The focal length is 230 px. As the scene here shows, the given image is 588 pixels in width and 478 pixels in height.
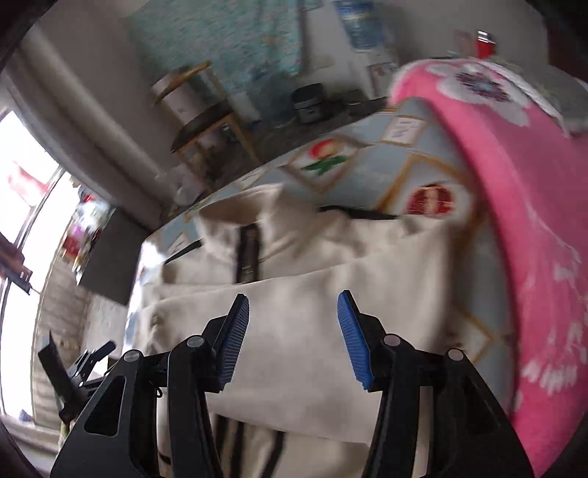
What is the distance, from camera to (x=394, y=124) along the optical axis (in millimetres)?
324

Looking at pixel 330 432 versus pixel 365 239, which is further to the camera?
pixel 365 239

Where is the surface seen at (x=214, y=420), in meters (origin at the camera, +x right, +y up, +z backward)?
(-0.100, -0.230, -0.215)

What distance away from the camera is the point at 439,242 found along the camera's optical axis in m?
0.20

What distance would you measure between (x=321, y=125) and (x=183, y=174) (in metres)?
0.98

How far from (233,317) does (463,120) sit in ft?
1.33

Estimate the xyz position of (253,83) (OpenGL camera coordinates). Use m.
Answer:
(-0.267, 1.137, -1.301)

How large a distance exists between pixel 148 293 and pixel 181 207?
4.176 feet

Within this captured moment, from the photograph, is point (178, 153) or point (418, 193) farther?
point (178, 153)

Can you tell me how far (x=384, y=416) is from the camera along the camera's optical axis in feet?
0.15

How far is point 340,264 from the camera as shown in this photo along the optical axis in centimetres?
26.4

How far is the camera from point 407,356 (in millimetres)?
65

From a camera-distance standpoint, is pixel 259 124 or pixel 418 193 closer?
pixel 418 193

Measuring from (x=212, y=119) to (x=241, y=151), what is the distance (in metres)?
0.50

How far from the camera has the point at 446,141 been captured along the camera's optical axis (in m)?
0.26

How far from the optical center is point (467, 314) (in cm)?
15.8

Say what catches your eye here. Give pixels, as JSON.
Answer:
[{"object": "pink blanket", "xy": [515, 206]}]

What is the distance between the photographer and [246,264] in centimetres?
32.6
